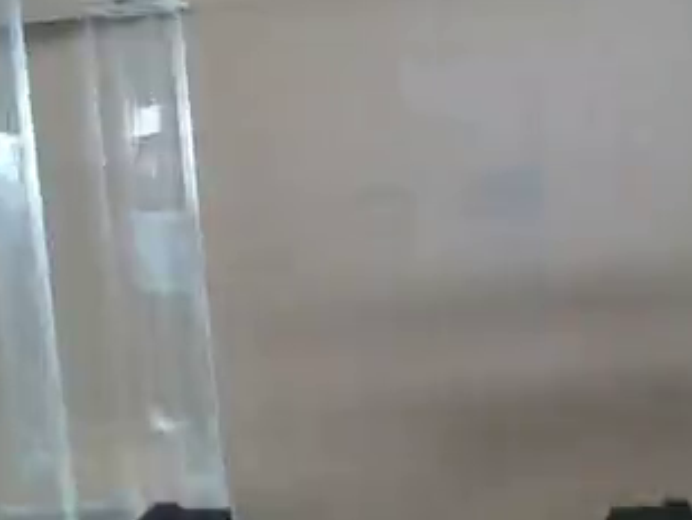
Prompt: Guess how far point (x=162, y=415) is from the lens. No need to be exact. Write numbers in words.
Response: Fifty-seven centimetres

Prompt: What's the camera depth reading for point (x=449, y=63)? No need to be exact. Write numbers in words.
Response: Fifty centimetres

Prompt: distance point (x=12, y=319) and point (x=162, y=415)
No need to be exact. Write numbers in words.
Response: Eleven centimetres

